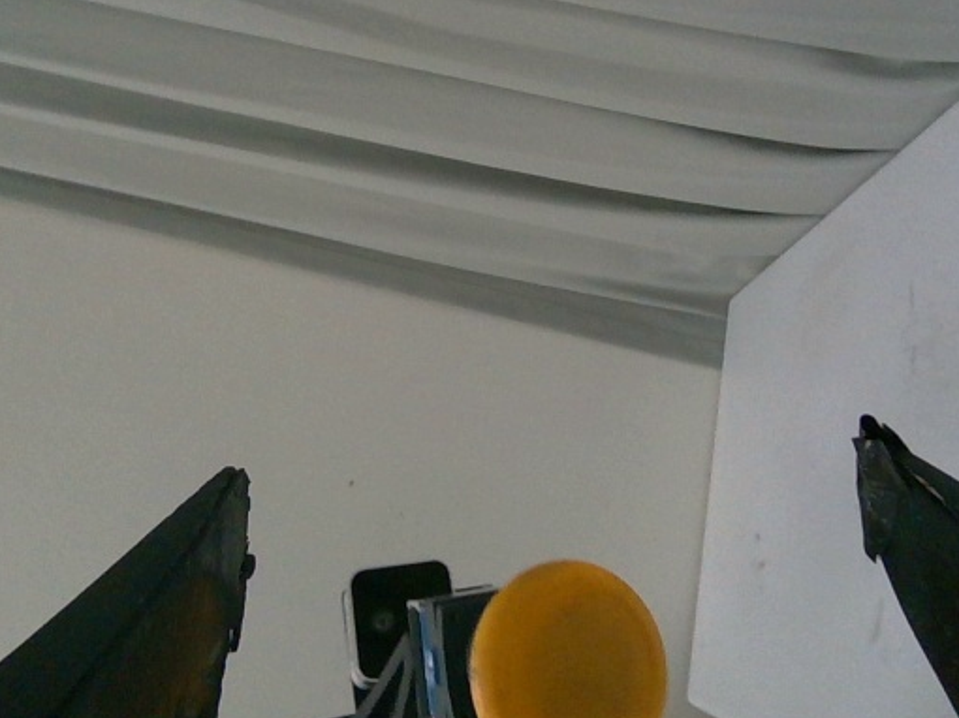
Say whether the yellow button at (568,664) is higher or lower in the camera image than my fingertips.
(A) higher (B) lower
(B)
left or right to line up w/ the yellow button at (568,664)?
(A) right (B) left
(A)
